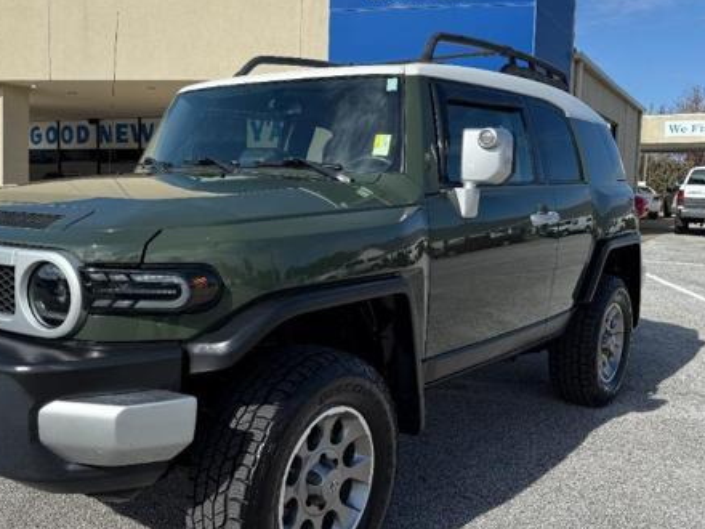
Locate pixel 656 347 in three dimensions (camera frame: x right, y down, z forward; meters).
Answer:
(2.60, 0.71, 6.96)

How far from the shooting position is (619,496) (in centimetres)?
369

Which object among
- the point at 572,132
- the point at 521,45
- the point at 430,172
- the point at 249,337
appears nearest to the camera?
the point at 249,337

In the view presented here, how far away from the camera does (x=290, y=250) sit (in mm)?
2547

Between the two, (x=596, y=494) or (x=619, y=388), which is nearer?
(x=596, y=494)

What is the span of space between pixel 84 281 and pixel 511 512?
215 centimetres

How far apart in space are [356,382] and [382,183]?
0.88 meters

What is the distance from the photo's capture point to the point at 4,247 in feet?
7.93

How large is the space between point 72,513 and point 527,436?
2.45m

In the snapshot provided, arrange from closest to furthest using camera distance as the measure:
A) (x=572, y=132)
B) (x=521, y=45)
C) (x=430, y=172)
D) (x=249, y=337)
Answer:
(x=249, y=337), (x=430, y=172), (x=572, y=132), (x=521, y=45)

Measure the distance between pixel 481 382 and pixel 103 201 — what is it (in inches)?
139

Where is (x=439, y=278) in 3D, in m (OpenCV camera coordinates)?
(0.36, 0.06, 3.29)

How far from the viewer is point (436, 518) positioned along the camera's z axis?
3357 mm

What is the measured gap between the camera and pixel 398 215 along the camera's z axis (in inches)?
121

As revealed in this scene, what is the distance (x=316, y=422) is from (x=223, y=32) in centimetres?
1504

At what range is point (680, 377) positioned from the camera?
5925 mm

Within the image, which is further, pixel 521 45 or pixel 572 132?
pixel 521 45

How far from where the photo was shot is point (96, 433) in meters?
2.14

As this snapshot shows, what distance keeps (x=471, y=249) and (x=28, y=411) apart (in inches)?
79.1

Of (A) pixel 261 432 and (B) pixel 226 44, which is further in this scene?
(B) pixel 226 44

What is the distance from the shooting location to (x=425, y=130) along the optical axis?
3.35m

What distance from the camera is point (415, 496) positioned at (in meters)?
3.57

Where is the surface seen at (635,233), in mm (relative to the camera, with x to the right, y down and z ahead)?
(1937, -216, 5553)
